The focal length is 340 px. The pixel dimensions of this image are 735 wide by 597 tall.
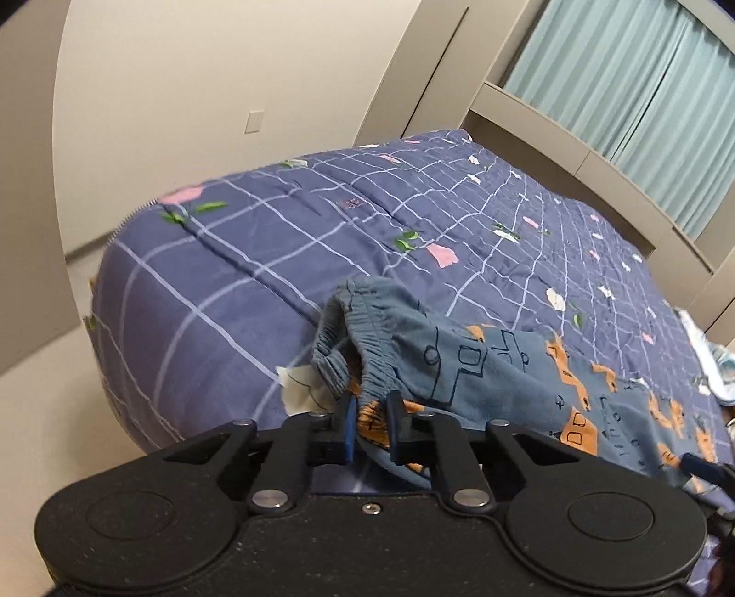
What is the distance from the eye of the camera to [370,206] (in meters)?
0.396

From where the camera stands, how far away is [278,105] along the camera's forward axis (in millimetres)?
1225

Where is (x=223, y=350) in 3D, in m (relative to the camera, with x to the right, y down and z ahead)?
(-0.086, 0.020, 0.186)

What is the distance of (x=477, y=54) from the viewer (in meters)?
1.427

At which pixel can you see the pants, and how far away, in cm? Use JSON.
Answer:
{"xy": [496, 368], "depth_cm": 19.4}

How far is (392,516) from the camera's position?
0.055m

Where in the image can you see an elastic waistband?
[349, 331]

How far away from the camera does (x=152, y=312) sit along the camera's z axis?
0.633ft

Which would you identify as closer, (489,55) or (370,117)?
(489,55)

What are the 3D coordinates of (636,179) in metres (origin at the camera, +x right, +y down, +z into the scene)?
(1.789, -0.930, 1.696)

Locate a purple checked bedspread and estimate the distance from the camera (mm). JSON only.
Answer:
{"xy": [276, 257], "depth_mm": 262}

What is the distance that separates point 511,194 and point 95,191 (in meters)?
1.214

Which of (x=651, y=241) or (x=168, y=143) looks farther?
(x=651, y=241)

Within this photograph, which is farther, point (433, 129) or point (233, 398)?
point (433, 129)

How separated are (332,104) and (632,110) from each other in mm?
1948

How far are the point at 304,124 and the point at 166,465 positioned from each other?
1.708 m

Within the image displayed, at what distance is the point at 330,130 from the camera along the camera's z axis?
166.9cm

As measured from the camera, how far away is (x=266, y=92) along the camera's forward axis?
3.641 feet

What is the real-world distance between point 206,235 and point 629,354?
58.2cm

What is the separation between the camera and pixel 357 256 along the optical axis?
31.0 centimetres
